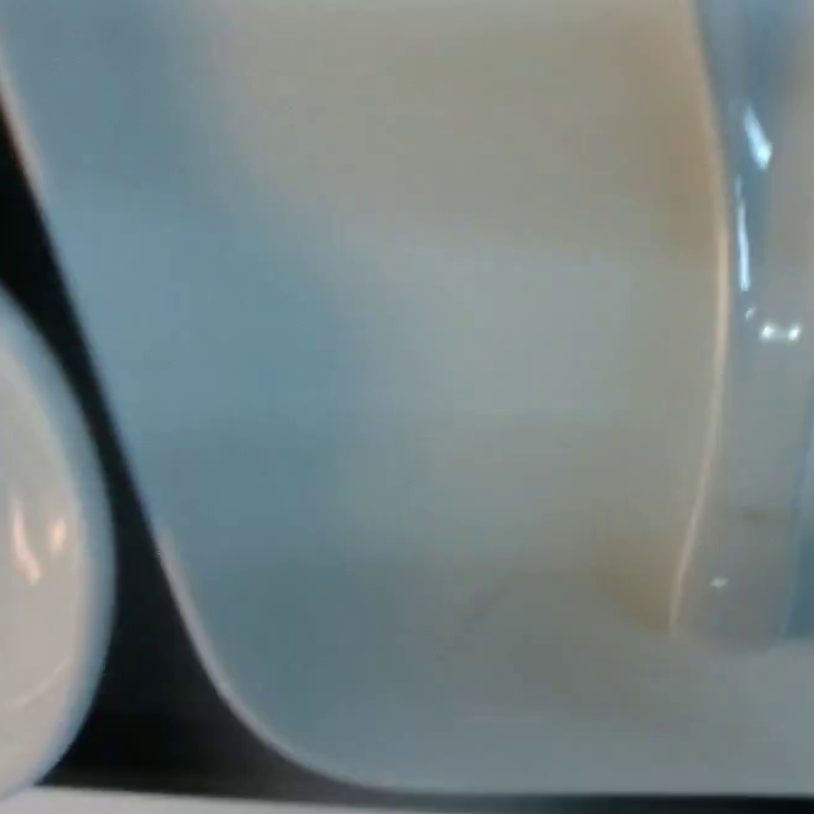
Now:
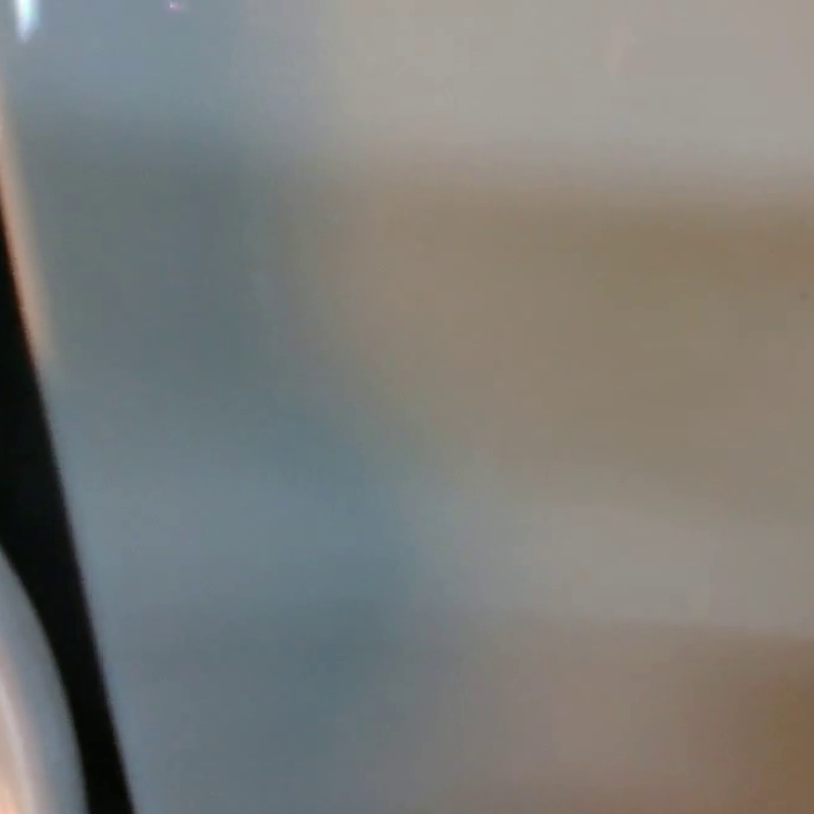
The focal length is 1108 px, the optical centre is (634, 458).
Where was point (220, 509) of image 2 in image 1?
[204, 268]
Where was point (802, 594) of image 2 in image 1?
[611, 320]
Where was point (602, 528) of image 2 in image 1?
[470, 276]
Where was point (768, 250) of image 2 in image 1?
[563, 69]
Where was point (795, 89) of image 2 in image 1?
out of view
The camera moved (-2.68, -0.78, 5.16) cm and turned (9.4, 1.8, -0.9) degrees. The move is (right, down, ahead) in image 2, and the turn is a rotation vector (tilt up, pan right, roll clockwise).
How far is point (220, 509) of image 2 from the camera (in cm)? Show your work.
In image 1: (204, 268)
Lens distortion: small
Corrected for the turn = (204, 268) rotated by (-9.4, -1.8, 0.9) degrees = (172, 443)
Shift in y = 443 − 509 = -66 px
Pixels from centre = 443 − 458 = -15 px
Depth = (focal length × move down − pixels from centre × move ahead) / shift = (1108 × (-0.78) − (-15) × 5.16) / (-66) = (-864.24 − (-77.4)) / (-66) = -786.84 / (-66) = 11.9 cm
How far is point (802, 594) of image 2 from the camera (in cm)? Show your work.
In image 1: (611, 320)
Lens distortion: small
Corrected for the turn = (611, 320) rotated by (-9.4, -1.8, 0.9) degrees = (577, 502)
Shift in x = 577 − 802 = -225 px
Pixels from centre = 577 − 634 = -57 px
Depth = (focal length × move right − pixels from centre × move ahead) / shift = (1108 × (-2.68) − (-57) × 5.16) / (-225) = (-2969.44 − (-294.12)) / (-225) = -2675.32 / (-225) = 11.9 cm
